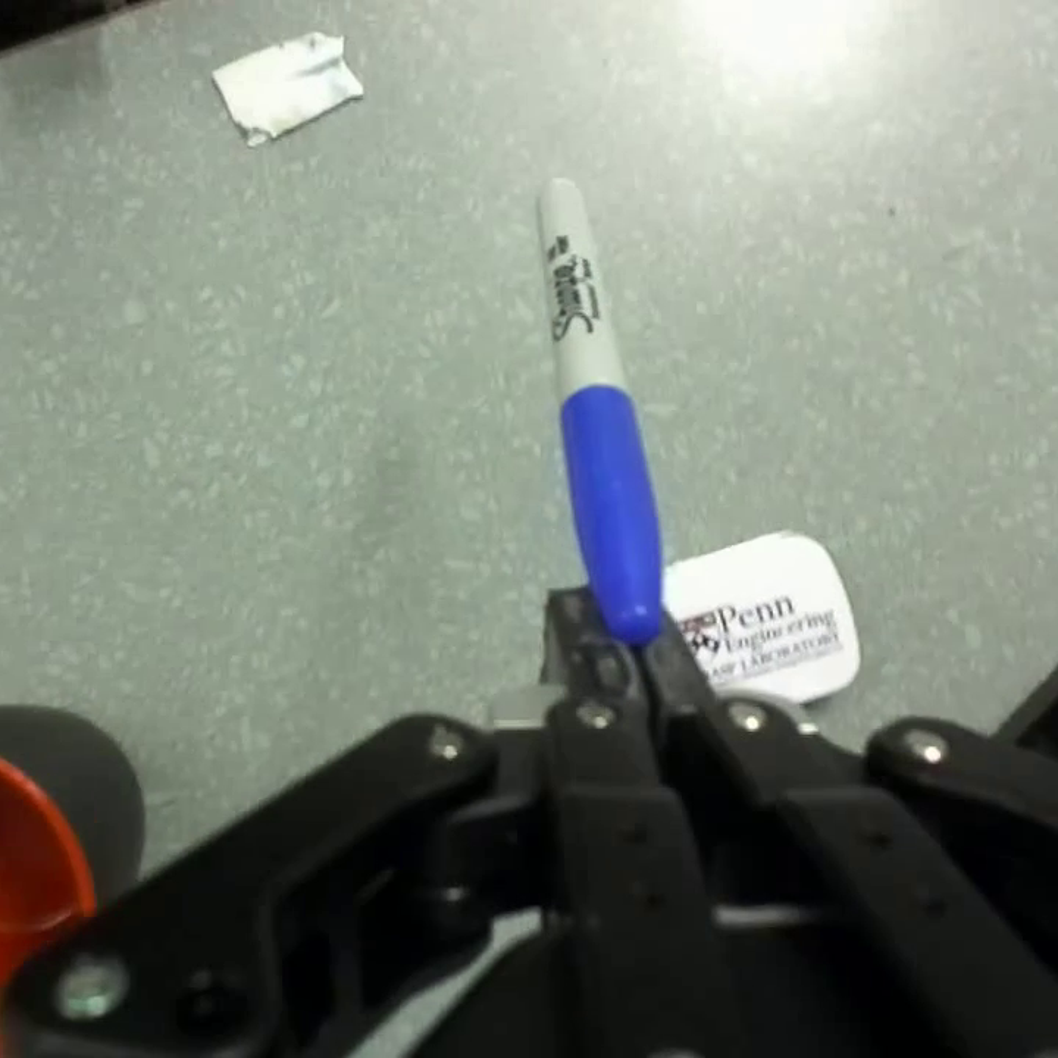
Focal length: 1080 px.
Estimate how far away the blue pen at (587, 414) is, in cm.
18.0
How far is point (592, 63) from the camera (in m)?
0.332
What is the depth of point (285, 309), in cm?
33.4
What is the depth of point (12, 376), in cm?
33.5
